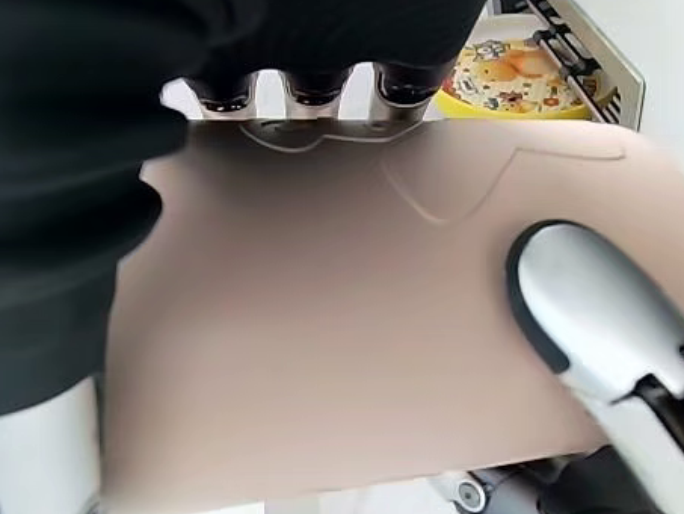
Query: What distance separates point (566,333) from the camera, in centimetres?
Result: 10.0 cm.
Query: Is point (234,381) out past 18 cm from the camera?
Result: No.
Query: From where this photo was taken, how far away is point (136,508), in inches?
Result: 3.5 in.
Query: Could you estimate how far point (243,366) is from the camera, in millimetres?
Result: 92 mm.
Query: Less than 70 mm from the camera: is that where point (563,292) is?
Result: No.
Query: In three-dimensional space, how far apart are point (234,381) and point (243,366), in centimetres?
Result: 0.3 cm.
